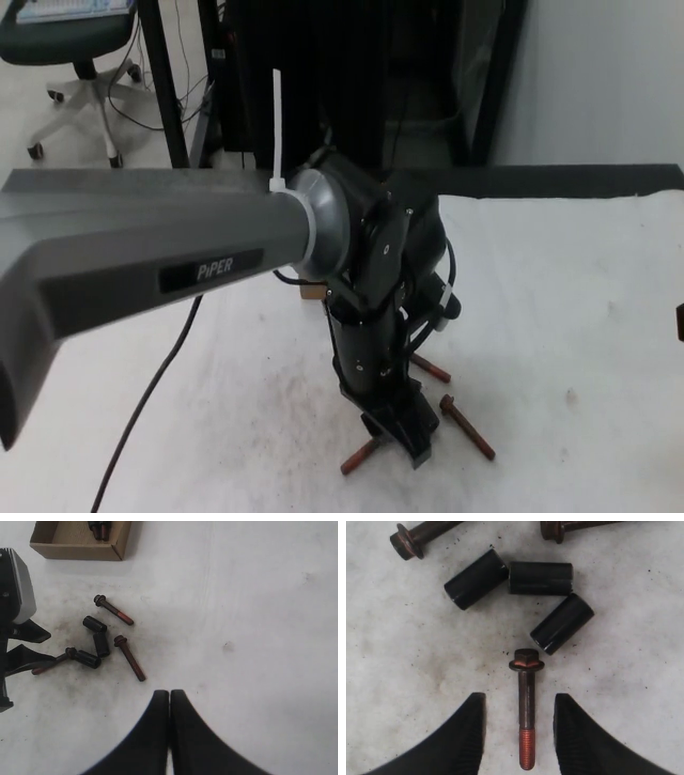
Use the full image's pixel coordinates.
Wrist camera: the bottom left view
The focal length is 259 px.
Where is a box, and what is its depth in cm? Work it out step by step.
Pixel: (79, 551)
Opposite edges: (30, 541), (126, 541)
Span in pixels = 126 - 30 = 96 px
Real span ~ 16.6 cm
Depth = focal length * real span / span in pixels = 259 * 16.6 / 96 = 44.8 cm
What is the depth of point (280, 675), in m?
0.331
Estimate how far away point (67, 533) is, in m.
0.478
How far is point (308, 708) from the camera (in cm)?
31.3
